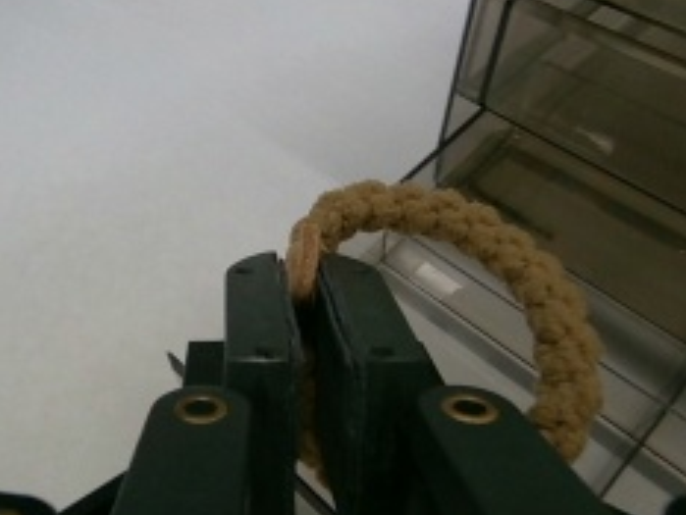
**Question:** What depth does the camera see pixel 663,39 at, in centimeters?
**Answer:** roughly 13 centimeters

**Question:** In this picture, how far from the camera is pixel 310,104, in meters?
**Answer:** roughly 0.22 meters

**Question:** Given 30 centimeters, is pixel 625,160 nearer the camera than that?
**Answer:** yes

